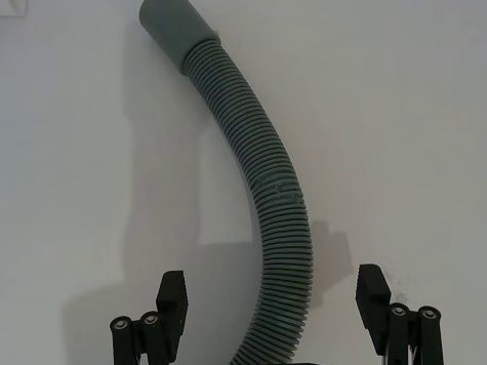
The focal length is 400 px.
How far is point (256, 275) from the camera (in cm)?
19.8
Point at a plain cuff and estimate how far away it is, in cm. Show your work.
Position in the image: (170, 17)
Endpoints: (155, 41), (194, 9)
Size in pixels = sqrt((194 - 155)**2 + (41 - 9)**2) = 50 px
True size ~ 2.5 cm
Depth = focal length * true size / size in pixels = 400 * 2.5 / 50 = 20.0 cm
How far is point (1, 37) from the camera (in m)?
0.205
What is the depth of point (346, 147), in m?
0.195
